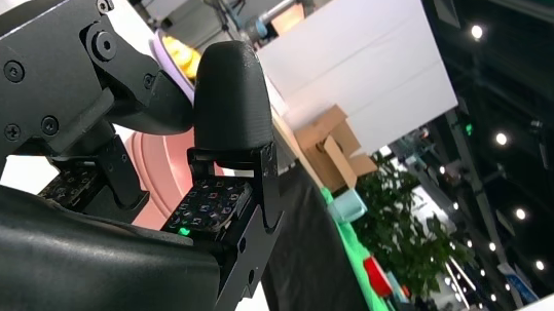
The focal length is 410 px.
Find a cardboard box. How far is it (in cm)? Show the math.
Pixel: (329, 142)
Endpoints: (315, 119), (355, 183)
Span in pixels = sqrt((355 - 315)**2 + (183 - 119)**2) = 75 px
Actual span ~ 40.8 cm
Distance from the camera = focal length * actual span / span in pixels = 410 * 40.8 / 75 = 223.0 cm
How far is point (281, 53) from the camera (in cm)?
208.4
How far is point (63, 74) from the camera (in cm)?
8.2
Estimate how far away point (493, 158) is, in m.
4.718
